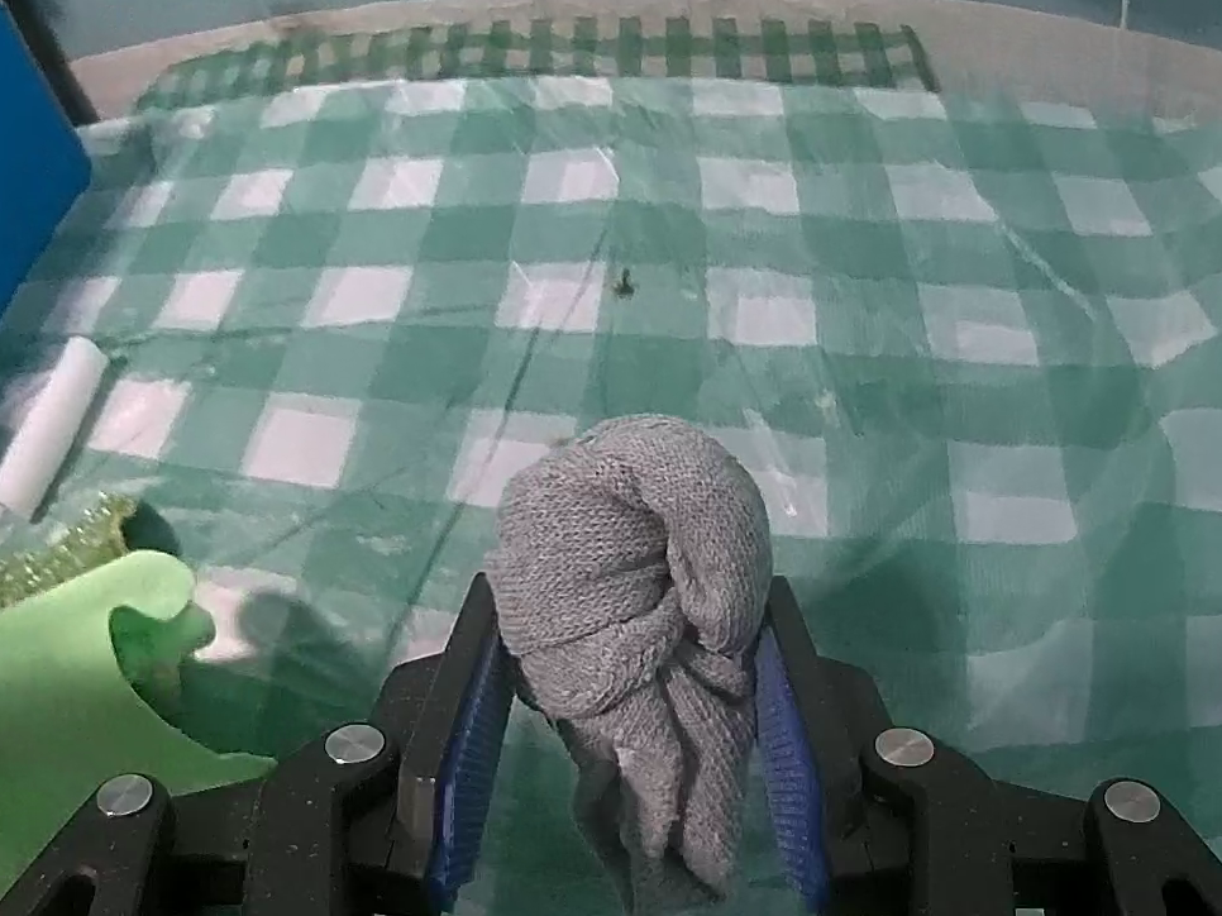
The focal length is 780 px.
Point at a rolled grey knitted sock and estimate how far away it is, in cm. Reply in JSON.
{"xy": [638, 585], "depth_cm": 9.9}
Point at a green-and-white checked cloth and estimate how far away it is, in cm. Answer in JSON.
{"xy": [789, 243], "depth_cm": 24.8}
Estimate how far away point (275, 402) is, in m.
0.229
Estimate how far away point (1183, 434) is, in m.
0.182
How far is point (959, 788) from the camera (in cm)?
6.9
